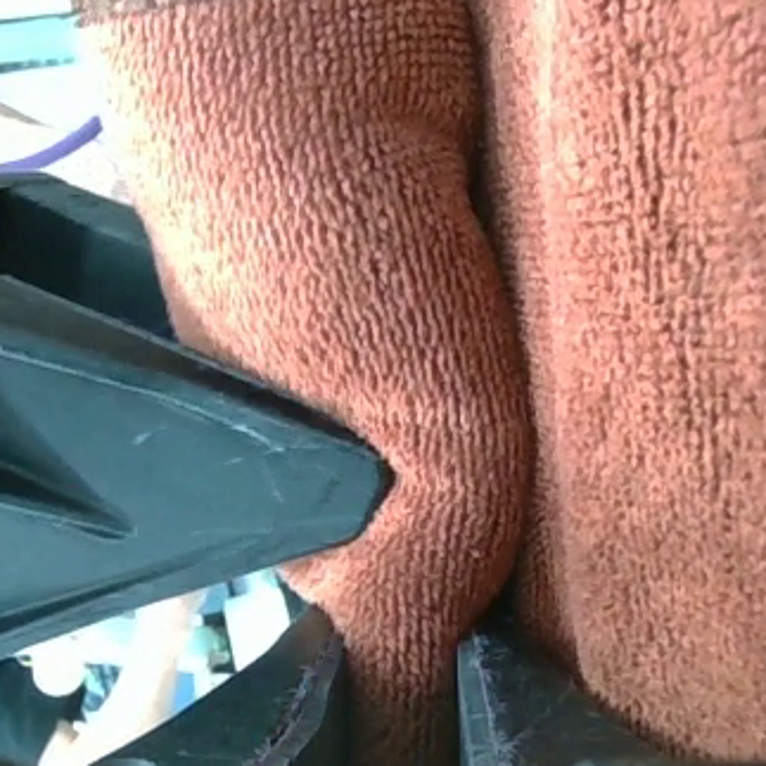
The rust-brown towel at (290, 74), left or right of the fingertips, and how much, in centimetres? 1.1 cm left
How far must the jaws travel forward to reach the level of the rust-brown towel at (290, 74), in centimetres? 1.5 cm
